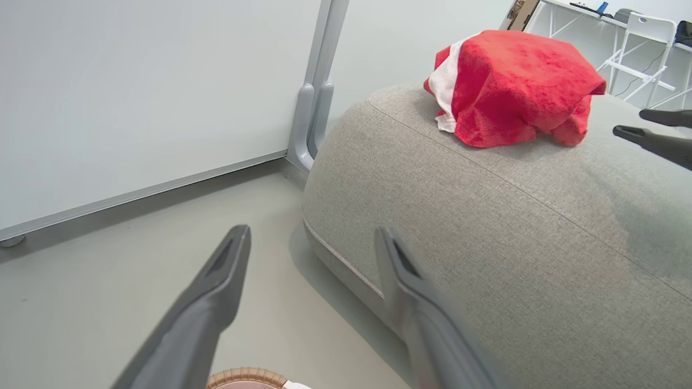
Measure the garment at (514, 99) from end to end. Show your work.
Real size: about 12.1 cm
Edges: (513, 30), (516, 142)
Size in the image = sqrt((516 - 513)^2 + (142 - 30)^2) = 112 px
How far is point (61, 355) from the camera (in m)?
0.389
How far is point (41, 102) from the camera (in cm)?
36.1
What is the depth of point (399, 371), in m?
0.481
